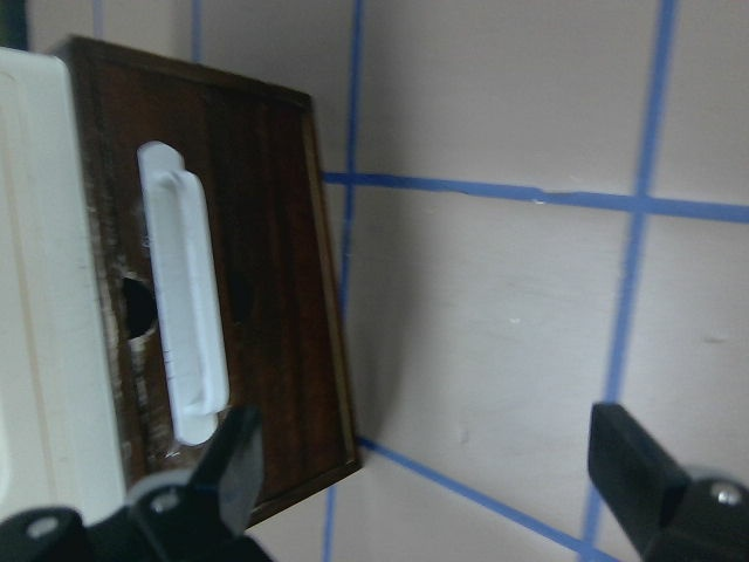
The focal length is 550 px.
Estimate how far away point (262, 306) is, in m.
0.428
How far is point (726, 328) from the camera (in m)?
0.311
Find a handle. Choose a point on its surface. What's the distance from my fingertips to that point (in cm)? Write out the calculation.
Where the fingertips would meet: pixel (423, 411), depth ≈ 15.9 cm
Handle: pixel (172, 190), depth ≈ 36.3 cm
Forward = object depth − fingertip depth = 36.3 − 15.9 = 20.4 cm
Right of the fingertips ≈ -15.1 cm
Down from the fingertips ≈ -9.7 cm
Distance = √(forward² + right² + down²) = √(20.4² + (-15.1)² + (-9.7)²) = 27.2 cm
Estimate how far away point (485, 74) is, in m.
0.387
